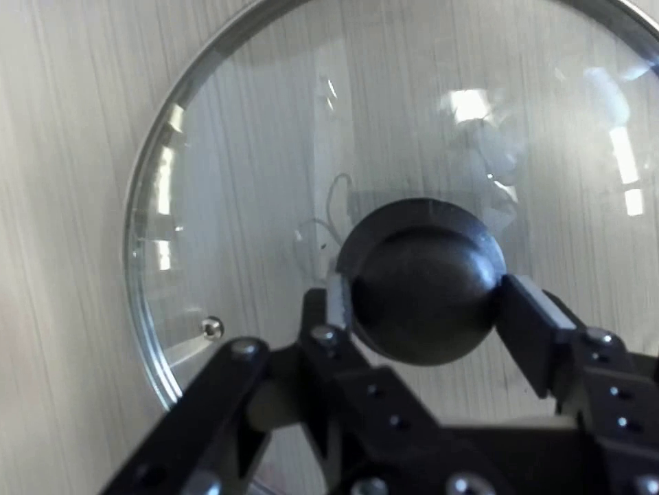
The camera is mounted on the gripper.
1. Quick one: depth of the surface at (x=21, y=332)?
23.1 cm.
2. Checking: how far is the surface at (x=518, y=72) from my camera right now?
19.8 cm.
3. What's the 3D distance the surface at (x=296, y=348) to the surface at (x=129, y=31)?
16.0 cm.
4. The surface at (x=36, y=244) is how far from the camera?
22.6 cm.
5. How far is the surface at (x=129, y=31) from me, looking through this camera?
21.0 cm.
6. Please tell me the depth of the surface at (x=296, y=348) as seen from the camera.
12.7 cm.
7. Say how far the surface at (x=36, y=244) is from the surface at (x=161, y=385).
8.4 cm.
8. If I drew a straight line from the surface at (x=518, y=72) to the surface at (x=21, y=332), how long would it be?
24.3 cm.
